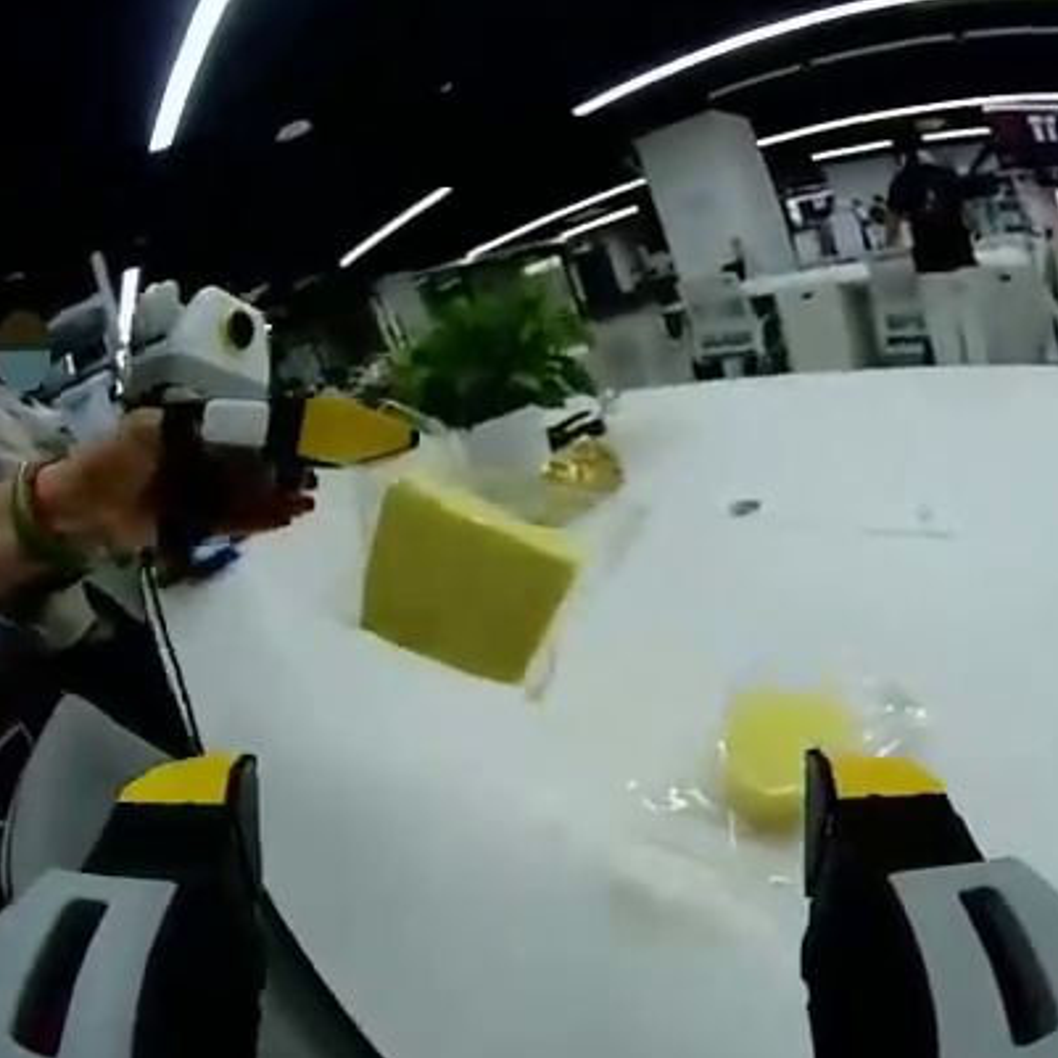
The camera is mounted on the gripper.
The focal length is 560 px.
**Does reaching the potted plant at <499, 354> with the camera take a longer move than reaching the small yellow silicone block at <468, 584>?**
yes

**If the true camera distance of the potted plant were mistakenly recorded as the distance of the small yellow silicone block at <468, 584>, would the recorded value for the small yellow silicone block at <468, 584> be too low or too high?**
too high

